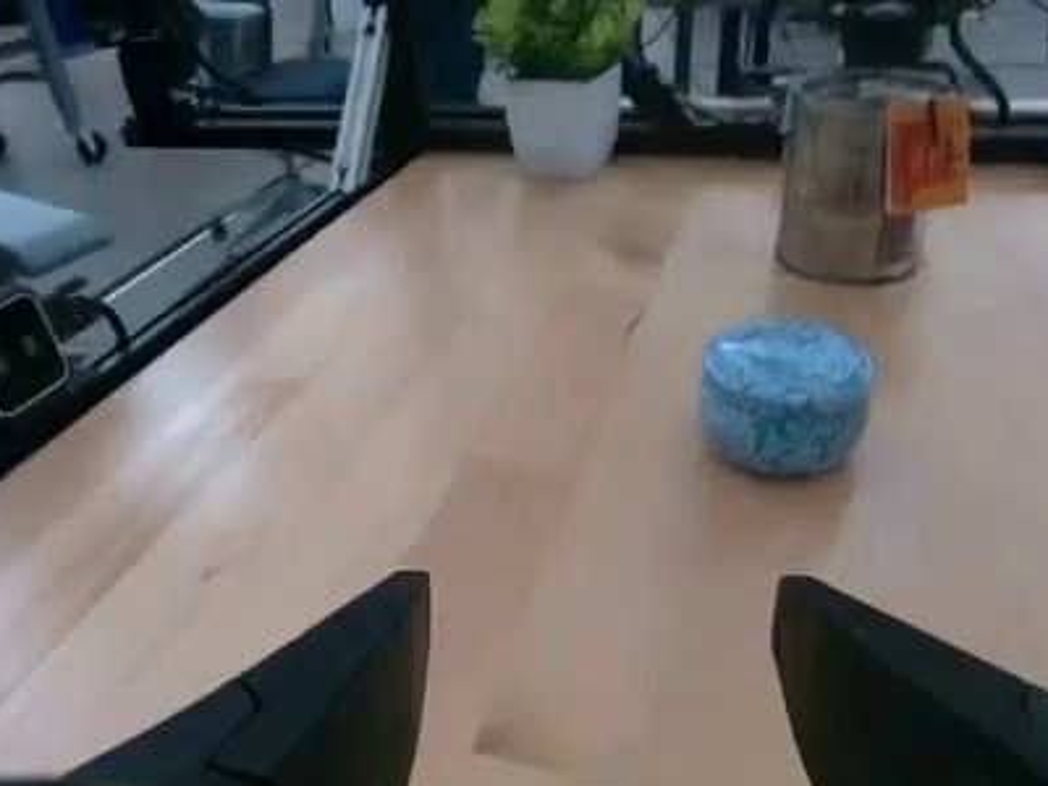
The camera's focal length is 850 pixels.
depth from camera for the blue disc Answer: 0.287 m or so.
How wide must the gripper open to fit around the blue disc? Answer: About 0.057 m, judging by the image.
